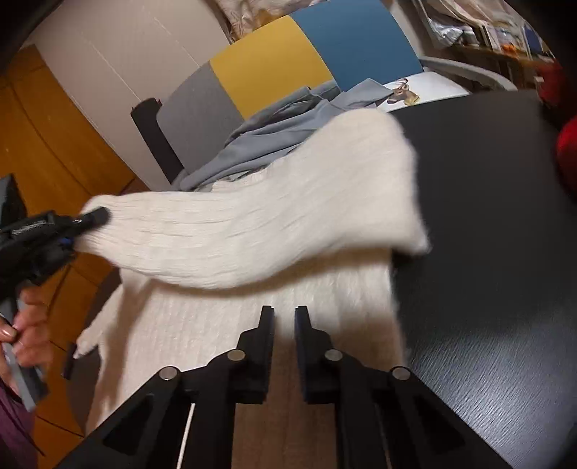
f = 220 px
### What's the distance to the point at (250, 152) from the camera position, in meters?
Roughly 0.665 m.

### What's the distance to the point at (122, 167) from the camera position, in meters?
Roughly 1.167 m.

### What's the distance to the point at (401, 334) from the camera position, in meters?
Roughly 0.111 m.

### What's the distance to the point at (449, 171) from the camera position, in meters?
Roughly 0.166 m.

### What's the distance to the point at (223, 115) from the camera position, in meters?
Roughly 0.779 m.

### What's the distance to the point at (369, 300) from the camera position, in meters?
Roughly 0.130 m.

